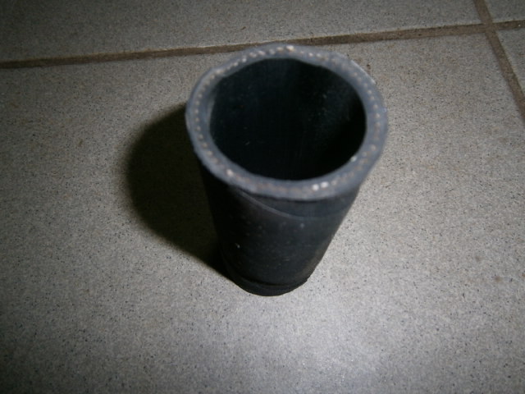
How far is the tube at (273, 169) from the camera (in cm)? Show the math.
Endpoints: (280, 44), (280, 295)
Actual size ~ 7.9 cm
Size in the image = 295 - 44 = 251 px
Focal length ~ 390 px
Distance = focal length * actual size / size in the image = 390 * 7.9 / 251 = 12.3 cm
